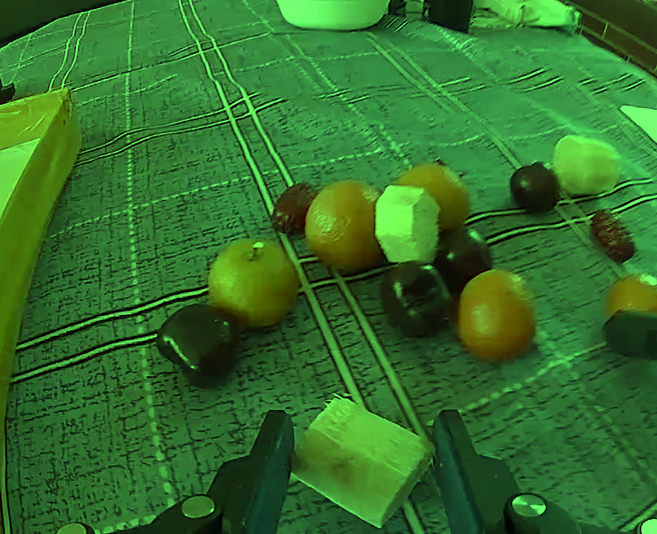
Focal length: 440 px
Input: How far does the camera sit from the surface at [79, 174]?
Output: approx. 24.5 cm
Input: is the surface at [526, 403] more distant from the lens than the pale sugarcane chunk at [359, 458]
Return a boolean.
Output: true
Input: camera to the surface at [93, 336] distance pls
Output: approx. 16.4 cm
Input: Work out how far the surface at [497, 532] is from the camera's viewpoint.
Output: approx. 6.5 cm
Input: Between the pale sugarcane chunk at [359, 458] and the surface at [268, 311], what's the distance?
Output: approx. 6.7 cm
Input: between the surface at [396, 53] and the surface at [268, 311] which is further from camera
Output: the surface at [396, 53]
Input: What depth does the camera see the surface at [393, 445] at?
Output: approx. 10.6 cm
